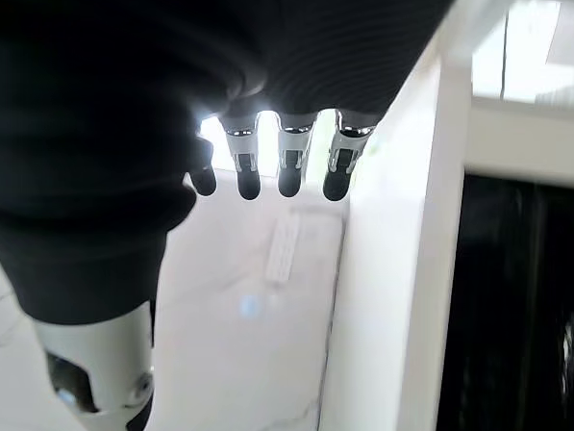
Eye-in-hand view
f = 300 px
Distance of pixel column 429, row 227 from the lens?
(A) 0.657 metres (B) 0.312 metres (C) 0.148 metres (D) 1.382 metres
(B)

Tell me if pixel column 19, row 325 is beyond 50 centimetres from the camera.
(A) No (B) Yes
(B)

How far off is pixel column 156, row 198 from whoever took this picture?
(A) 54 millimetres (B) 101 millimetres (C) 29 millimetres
(A)

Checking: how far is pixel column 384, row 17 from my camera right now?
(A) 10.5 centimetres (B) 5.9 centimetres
(B)

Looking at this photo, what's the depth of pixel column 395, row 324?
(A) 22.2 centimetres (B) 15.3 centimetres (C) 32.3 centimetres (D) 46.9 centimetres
(C)

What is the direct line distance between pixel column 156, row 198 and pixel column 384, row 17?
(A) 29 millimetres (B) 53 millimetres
(B)

